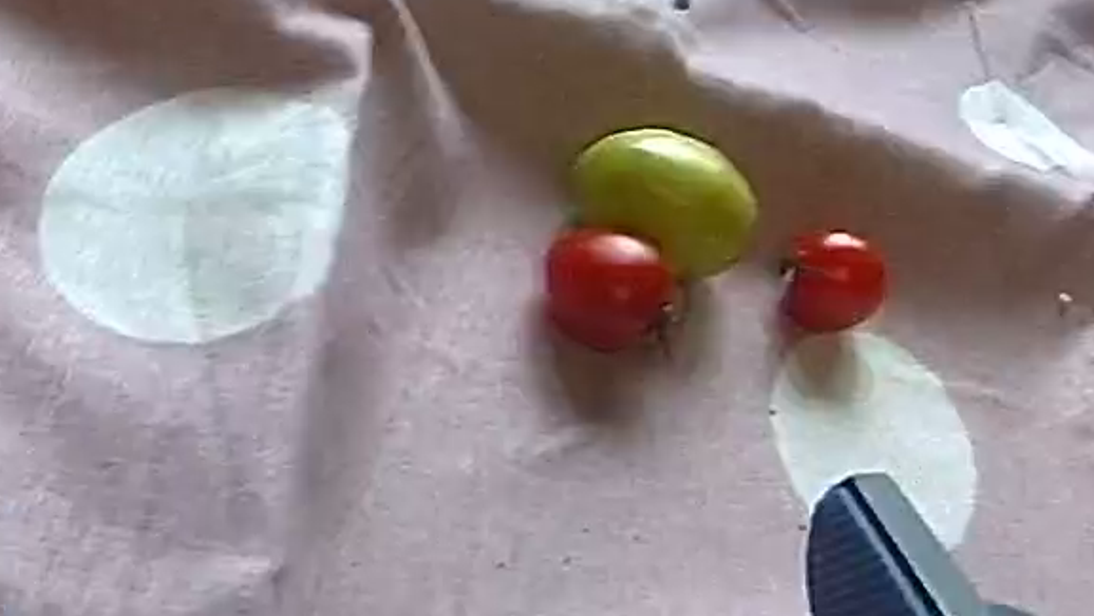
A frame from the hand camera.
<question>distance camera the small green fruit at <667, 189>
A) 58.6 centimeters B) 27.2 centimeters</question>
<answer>B</answer>
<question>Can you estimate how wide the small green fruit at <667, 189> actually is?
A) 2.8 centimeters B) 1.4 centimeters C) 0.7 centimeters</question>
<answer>A</answer>
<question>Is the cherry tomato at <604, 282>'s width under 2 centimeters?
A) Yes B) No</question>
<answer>B</answer>
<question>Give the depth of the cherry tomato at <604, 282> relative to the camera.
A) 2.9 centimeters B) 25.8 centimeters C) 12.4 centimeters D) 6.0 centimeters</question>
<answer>B</answer>
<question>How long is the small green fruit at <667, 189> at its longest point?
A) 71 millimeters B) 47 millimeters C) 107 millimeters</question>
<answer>B</answer>
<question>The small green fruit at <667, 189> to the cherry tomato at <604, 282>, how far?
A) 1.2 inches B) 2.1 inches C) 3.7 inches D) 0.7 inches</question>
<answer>A</answer>
